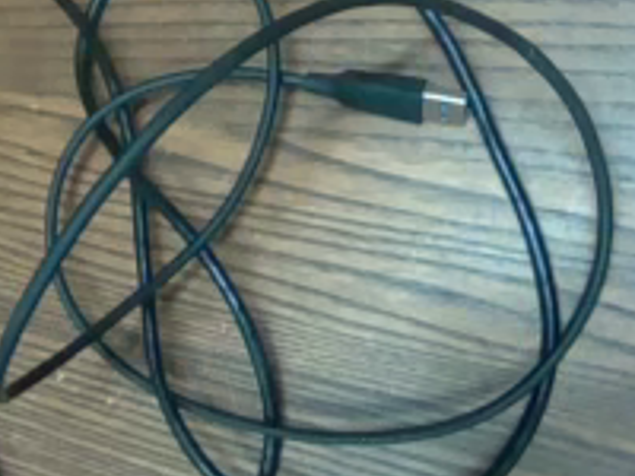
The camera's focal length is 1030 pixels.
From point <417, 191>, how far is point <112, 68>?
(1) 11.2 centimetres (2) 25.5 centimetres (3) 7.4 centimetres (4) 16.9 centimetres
1
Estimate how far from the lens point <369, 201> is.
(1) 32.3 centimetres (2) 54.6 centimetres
1
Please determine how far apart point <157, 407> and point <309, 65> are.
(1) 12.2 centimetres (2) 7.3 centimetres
1
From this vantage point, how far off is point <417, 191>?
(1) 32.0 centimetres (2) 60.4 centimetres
1
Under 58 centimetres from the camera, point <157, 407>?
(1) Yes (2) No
1
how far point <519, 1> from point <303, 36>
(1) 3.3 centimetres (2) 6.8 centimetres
2
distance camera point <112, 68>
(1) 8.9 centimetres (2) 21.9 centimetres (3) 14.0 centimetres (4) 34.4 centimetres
4
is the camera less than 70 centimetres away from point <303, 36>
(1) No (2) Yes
2
